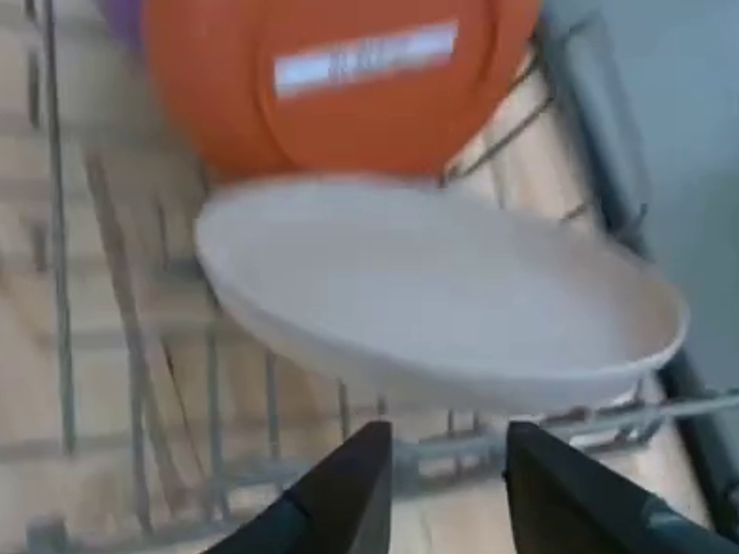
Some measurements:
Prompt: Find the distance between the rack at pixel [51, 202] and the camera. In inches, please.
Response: around 12.2 inches

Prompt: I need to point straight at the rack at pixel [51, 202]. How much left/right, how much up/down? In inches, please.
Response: left by 7.3 inches / up by 0.4 inches

